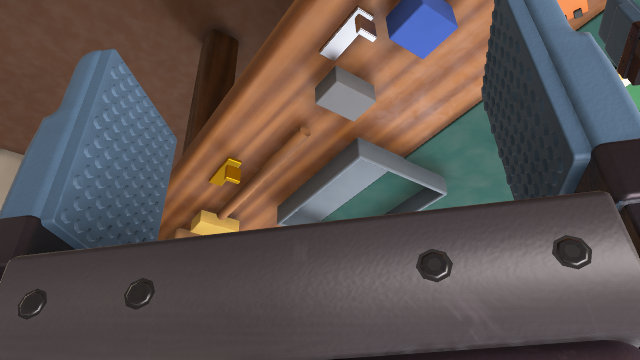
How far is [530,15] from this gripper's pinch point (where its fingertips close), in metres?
0.056

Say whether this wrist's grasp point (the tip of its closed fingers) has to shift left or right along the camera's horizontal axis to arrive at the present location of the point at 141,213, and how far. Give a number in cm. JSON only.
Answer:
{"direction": "left", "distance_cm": 4.5}

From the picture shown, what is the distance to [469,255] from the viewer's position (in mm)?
63

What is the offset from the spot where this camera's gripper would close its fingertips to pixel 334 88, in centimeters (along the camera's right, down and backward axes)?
(2.4, -10.3, -54.1)

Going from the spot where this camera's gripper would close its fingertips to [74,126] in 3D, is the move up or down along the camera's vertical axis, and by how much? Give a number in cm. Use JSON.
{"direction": "down", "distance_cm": 1.8}

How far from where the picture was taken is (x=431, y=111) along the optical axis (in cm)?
76.5

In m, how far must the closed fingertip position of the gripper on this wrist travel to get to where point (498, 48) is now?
0.049

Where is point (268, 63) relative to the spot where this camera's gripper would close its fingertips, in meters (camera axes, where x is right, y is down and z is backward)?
(-0.073, -0.140, -0.545)

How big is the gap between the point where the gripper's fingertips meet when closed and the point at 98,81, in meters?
0.054

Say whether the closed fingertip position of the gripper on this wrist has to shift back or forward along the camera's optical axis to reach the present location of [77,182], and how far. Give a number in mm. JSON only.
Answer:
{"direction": "back", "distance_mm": 31}

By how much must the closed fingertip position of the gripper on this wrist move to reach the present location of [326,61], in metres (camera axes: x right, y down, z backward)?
(0.012, -0.143, -0.544)

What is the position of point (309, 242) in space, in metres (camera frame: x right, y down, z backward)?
(-0.002, 0.009, -0.068)

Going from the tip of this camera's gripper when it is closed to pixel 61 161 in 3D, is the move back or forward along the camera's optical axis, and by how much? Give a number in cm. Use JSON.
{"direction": "back", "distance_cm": 3.0}

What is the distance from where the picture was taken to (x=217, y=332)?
0.063 meters

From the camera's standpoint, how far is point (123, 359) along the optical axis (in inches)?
2.50

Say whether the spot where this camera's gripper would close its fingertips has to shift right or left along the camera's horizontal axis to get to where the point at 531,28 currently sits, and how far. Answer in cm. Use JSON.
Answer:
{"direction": "right", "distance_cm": 4.6}

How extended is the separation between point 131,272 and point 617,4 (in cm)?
40.3

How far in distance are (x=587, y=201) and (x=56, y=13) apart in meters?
1.713

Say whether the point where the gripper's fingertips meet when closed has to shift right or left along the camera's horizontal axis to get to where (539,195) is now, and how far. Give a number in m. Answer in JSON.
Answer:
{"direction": "right", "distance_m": 0.048}

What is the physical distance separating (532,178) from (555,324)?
5.0 cm
